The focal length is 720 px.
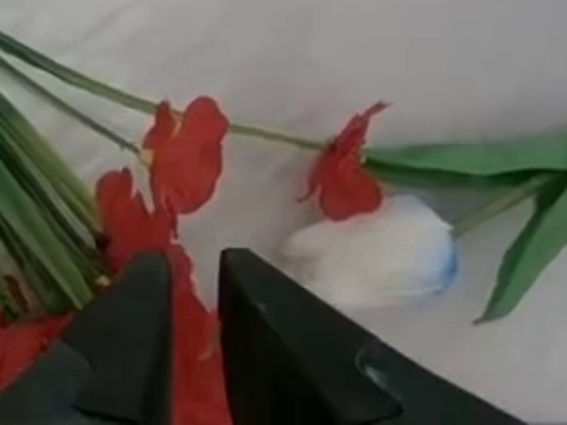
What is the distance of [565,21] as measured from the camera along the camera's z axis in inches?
10.93

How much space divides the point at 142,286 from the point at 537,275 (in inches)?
7.61

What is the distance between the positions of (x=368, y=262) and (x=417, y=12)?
9.3 centimetres

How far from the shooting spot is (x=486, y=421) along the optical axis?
2.57 inches

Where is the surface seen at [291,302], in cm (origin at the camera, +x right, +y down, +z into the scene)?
(0.0, 1.1, 8.9)

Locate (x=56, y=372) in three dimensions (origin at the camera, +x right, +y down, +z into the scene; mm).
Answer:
(-22, 15, 67)

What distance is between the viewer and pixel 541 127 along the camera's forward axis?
0.270m

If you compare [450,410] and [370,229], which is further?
[370,229]

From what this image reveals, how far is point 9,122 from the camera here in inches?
7.40

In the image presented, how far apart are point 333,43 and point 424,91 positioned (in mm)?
36

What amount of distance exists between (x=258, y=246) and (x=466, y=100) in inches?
3.57

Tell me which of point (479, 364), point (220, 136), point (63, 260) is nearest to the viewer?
point (63, 260)

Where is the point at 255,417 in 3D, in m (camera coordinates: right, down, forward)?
(-0.004, 0.024, 0.087)

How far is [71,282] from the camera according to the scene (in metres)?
0.185

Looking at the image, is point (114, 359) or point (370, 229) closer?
point (114, 359)

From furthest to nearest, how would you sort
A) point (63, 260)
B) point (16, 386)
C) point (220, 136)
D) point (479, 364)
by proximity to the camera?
point (479, 364) > point (220, 136) > point (63, 260) > point (16, 386)

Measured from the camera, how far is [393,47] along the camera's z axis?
0.808 ft

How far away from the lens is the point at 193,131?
20.9 cm

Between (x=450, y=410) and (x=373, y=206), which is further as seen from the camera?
(x=373, y=206)

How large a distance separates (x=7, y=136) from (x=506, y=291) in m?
0.163

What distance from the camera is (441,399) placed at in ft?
0.224

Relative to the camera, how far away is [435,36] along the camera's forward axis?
0.833 feet
